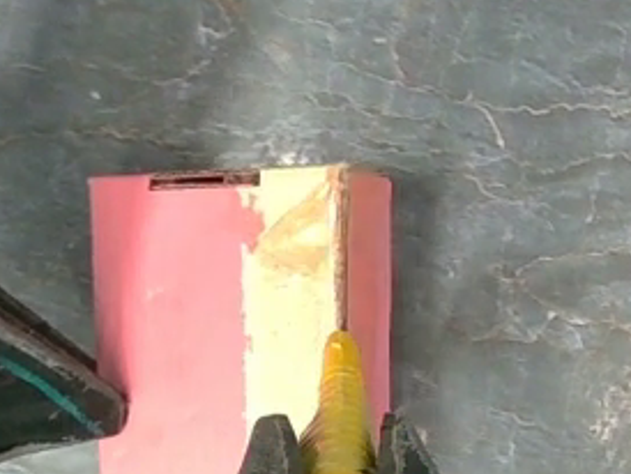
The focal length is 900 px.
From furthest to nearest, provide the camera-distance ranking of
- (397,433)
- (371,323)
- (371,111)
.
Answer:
(371,111) > (371,323) > (397,433)

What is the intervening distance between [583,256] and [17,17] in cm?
18.2

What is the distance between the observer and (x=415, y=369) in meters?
0.26

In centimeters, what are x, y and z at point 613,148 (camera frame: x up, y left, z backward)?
(2.4, -8.0, -24.2)

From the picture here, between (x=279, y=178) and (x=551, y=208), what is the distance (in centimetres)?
7.7

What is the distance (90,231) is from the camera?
0.913 ft

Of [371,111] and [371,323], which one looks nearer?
[371,323]

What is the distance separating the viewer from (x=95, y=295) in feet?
0.83

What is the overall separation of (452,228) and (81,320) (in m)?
0.12

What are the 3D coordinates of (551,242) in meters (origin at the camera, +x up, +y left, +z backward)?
(-0.002, -0.065, -0.246)

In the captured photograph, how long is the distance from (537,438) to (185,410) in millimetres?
98

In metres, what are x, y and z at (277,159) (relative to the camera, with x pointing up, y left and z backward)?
(0.022, 0.011, -0.264)

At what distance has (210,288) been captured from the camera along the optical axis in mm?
233

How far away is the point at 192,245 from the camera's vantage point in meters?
0.24

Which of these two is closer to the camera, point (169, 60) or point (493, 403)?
point (493, 403)

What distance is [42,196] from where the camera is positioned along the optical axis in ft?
0.93

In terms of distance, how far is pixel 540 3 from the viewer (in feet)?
0.81

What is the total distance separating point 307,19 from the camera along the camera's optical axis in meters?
0.26

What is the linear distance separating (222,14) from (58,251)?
8.7 centimetres

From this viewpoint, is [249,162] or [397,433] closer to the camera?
[397,433]

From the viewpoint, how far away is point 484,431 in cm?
25.1

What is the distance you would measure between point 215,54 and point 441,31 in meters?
0.07

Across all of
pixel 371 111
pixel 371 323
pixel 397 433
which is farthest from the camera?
pixel 371 111
